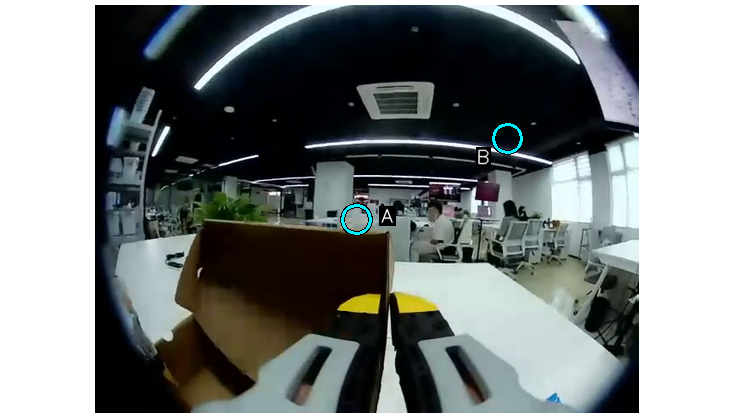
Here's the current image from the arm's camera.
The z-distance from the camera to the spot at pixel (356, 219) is 1.103 meters.
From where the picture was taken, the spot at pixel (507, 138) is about 2.834 meters away.
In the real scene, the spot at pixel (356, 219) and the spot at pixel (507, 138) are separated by 3.651 meters, point to point.
